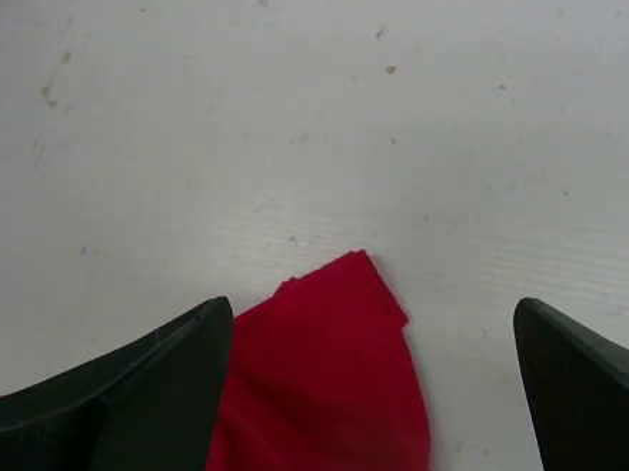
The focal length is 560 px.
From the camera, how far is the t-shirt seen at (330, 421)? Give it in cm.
I'd estimate 32.9 cm.
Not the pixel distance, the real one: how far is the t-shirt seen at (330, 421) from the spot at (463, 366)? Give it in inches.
About 3.3 in apart.
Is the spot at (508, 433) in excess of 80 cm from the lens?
No
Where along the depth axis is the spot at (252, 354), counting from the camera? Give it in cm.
The camera is 35.1 cm from the spot at (252, 354).
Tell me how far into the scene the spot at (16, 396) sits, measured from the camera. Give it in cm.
Roughly 8.8 cm from the viewpoint.
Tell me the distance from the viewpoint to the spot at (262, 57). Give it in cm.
Maybe 39.3 cm.
